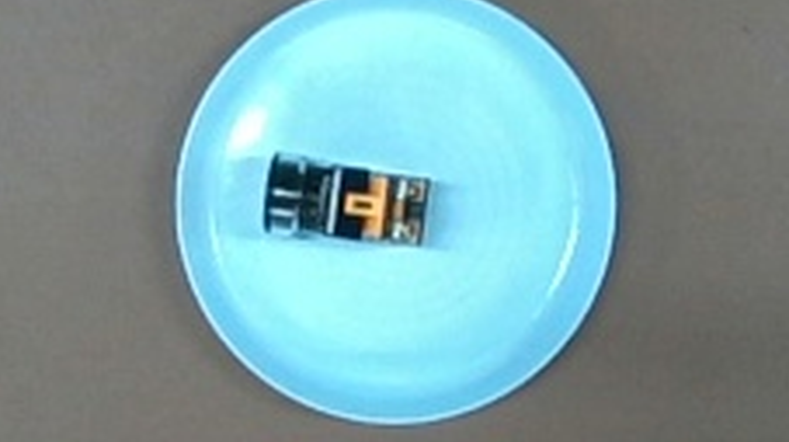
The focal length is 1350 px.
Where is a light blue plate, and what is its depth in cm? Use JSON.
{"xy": [422, 81], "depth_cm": 58.3}
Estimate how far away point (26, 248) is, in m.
0.587
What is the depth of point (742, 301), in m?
0.594
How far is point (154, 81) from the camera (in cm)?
58.6
